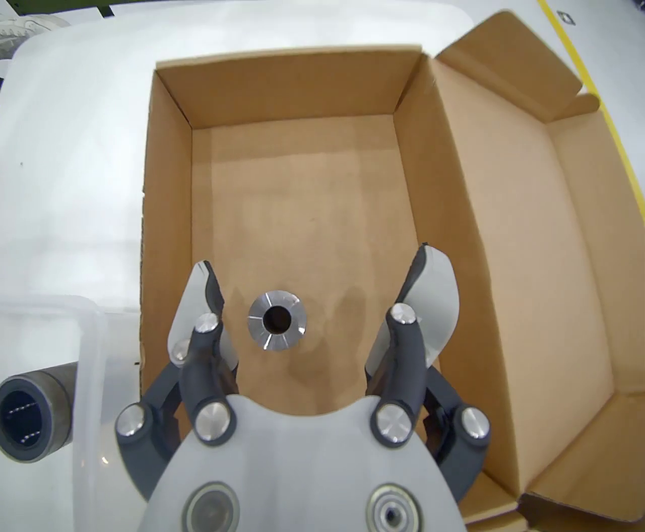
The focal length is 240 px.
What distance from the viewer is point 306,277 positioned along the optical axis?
204 mm

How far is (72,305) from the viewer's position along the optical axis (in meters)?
0.106

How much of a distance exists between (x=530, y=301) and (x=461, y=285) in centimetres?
4.5

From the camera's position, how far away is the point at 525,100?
0.217m

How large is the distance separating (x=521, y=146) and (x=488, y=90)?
0.059 m

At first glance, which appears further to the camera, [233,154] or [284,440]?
[233,154]

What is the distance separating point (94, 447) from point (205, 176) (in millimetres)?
201

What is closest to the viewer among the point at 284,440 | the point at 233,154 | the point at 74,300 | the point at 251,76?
the point at 284,440

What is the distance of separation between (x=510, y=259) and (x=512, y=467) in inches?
4.92

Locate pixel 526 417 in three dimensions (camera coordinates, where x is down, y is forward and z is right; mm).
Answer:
(98, 129, 125)

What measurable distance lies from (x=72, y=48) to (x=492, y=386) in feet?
1.734

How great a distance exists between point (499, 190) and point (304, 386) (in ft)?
0.681

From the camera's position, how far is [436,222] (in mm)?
186

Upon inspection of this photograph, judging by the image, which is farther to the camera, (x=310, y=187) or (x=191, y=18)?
(x=191, y=18)

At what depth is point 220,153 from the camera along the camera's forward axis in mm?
225

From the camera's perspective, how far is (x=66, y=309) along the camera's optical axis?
0.106 metres

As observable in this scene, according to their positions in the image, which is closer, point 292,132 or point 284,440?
point 284,440

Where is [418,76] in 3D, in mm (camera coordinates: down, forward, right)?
(-144, 190, 84)

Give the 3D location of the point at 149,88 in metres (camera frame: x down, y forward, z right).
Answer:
(-0.174, 0.243, -0.175)

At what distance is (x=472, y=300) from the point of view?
0.509 ft

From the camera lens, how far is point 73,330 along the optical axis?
193 mm

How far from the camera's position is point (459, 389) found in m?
0.171

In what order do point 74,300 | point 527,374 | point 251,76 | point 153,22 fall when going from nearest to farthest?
point 74,300, point 527,374, point 251,76, point 153,22
